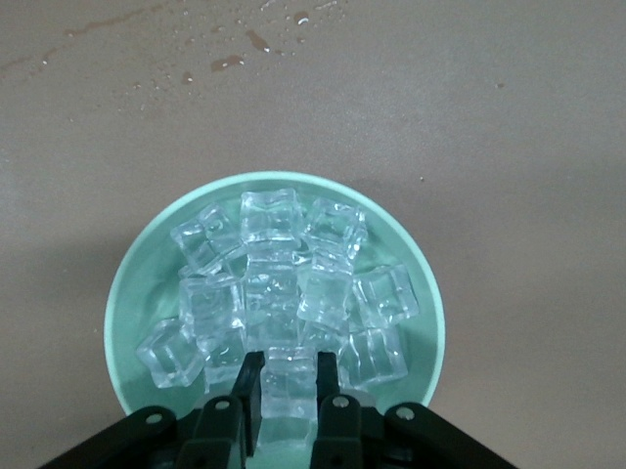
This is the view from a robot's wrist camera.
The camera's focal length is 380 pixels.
**Of point column 226, row 66 and point column 238, row 377, which has the smaller depth?**
point column 238, row 377

**Is the separation between point column 575, row 89 and the camera under 30 centimetres? Return a boolean.**
true

**Is point column 284, row 362 out past 10 centimetres from the camera? Return a boolean.**
true

**What's the range from the camera to point column 87, row 165?**
~19.1 centimetres

**Distance of point column 284, row 362 relative to point column 238, row 377?**
~2.9 centimetres

